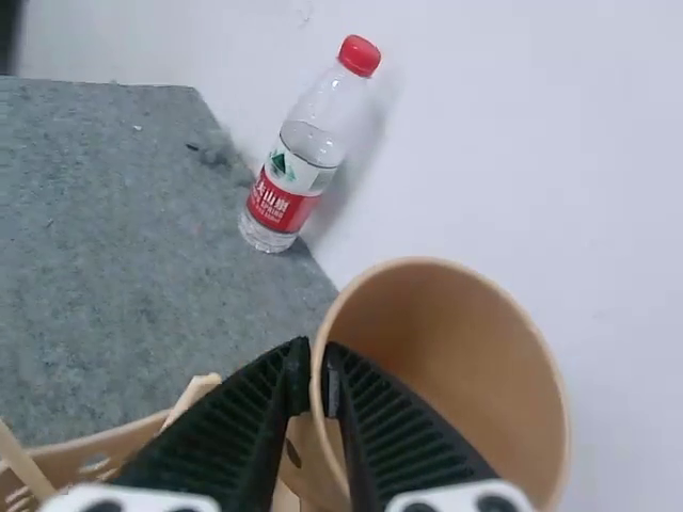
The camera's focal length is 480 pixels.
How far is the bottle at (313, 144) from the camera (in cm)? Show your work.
True span ~ 5.5 cm
Opposite edges: (282, 127), (342, 161)
Span in the image = sqrt((342 - 282)**2 + (161 - 127)**2) = 69 px
Depth = focal length * true span / span in the image = 480 * 5.5 / 69 = 38.3 cm
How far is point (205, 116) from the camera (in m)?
0.528
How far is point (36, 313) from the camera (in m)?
0.320
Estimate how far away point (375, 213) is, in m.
0.432
